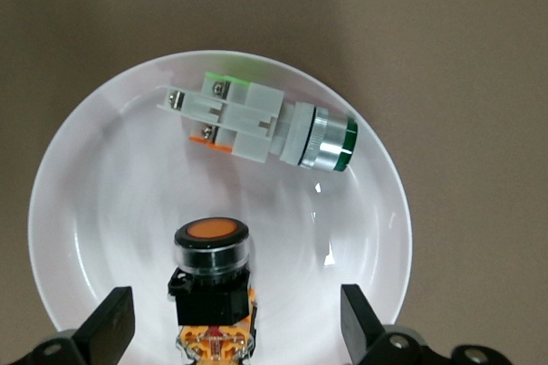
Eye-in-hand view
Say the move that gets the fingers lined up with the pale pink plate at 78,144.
79 mm to the left, 68 mm up
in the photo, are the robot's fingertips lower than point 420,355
no
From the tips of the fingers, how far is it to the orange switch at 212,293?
13 mm
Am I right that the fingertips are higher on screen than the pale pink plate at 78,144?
no
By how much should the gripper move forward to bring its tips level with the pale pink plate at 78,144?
16 mm
